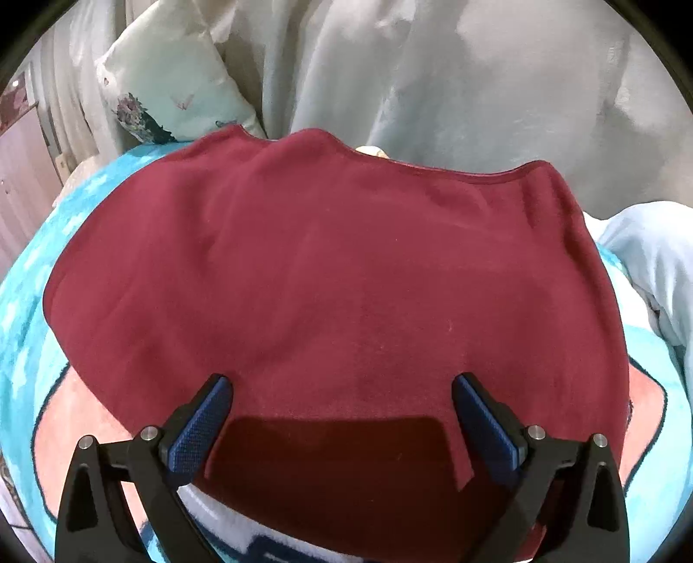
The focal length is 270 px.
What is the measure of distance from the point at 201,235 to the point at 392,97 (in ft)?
0.862

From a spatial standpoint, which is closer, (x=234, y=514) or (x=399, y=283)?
(x=234, y=514)

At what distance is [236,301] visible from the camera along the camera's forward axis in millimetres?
120

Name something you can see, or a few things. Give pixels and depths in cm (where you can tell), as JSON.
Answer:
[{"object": "pale blue cloth", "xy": [650, 259]}, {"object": "dark red garment", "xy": [338, 277], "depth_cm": 12.8}]

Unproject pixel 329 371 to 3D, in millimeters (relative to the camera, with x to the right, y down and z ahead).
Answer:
(-5, 30, 106)

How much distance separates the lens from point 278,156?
6.46 inches

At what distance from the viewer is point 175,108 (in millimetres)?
256

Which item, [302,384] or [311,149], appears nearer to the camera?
[302,384]

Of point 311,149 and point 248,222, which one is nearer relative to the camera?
point 248,222

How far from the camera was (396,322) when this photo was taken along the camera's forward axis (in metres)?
0.118

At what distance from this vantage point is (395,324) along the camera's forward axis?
11.7 centimetres

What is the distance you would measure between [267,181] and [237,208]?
0.029m

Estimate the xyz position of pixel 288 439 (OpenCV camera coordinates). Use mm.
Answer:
(-21, 56, 92)

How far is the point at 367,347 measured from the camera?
111mm

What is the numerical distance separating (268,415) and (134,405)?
2.57 inches

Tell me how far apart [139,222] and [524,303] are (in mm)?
239

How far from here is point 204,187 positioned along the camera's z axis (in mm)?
153

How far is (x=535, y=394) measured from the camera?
96 millimetres
